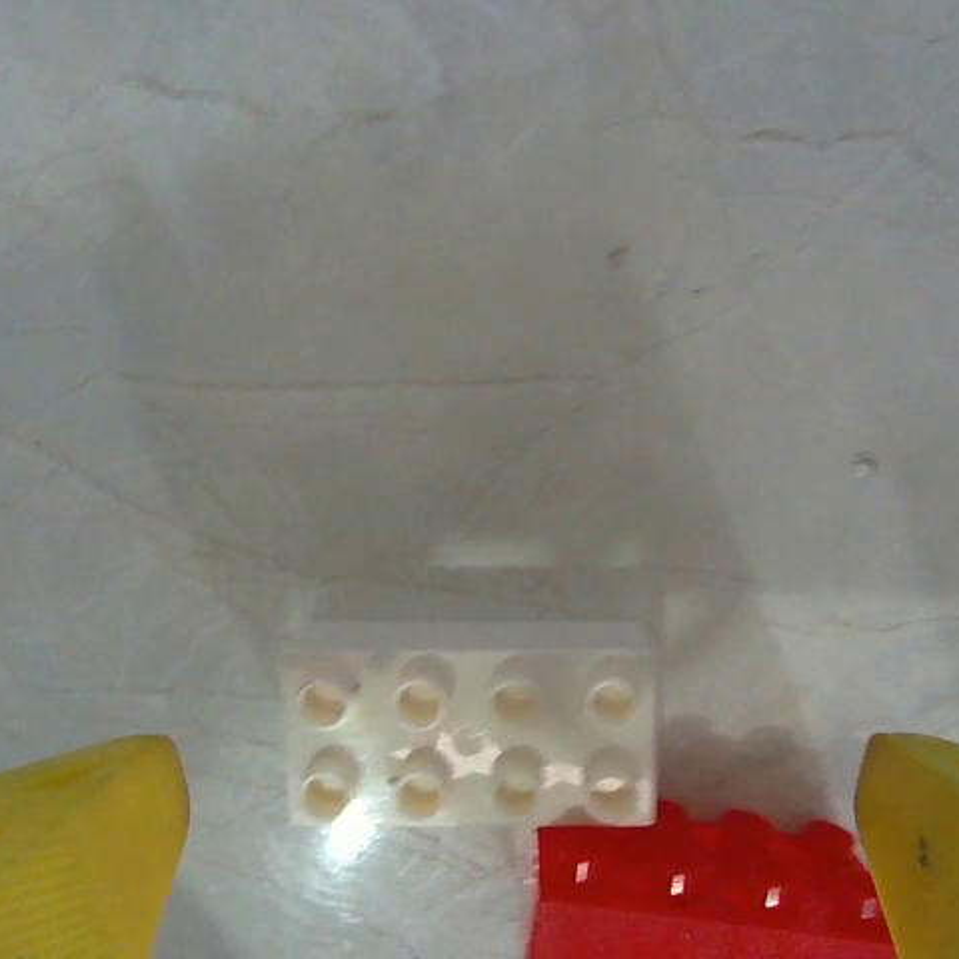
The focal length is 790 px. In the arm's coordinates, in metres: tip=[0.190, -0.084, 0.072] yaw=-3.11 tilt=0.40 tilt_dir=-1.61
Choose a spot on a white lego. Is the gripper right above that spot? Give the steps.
White lego: pixel (468, 720)
Where the gripper would land: (510, 681)
Offset right in the picture ≈ -0.007 m
Offset up in the picture ≈ -0.007 m
Picture right, in the arm's axes = (cos(yaw), sin(yaw)) = (cos(-3.11), sin(-3.11)) = (-1.000, -0.032)
Picture up, in the arm's axes = (-sin(yaw), cos(yaw)) = (0.032, -1.000)
Move = offset right × picture right + offset up × picture up = -0.007 × (-1.000, -0.032) + (-0.007) × (0.032, -1.000) = (0.007, 0.007) m
Goal = tip + move = (0.190, -0.084) + (0.007, 0.007) = (0.197, -0.077) m
Distance to move = √(0.007² + 0.007²) = 0.010 m
Lined up (within 0.02 m)? 0.010 < 0.02, so yes
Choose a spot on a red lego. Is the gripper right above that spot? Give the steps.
Red lego: pixel (714, 890)
Where the gripper would land: (510, 681)
Offset right in the picture ≈ 0.034 m
Offset up in the picture ≈ -0.036 m
Picture right, in the arm's axes = (cos(yaw), sin(yaw)) = (cos(-3.11), sin(-3.11)) = (-1.000, -0.032)
Picture up, in the arm's axes = (-sin(yaw), cos(yaw)) = (0.032, -1.000)
Move = offset right × picture right + offset up × picture up = 0.034 × (-1.000, -0.032) + (-0.036) × (0.032, -1.000) = (-0.035, 0.035) m
Goal = tip + move = (0.190, -0.084) + (-0.035, 0.035) = (0.155, -0.049) m
Distance to move = √((-0.035)² + 0.035²) = 0.049 m
Lined up (within 0.02 m)? 0.049 ≥ 0.02, so no
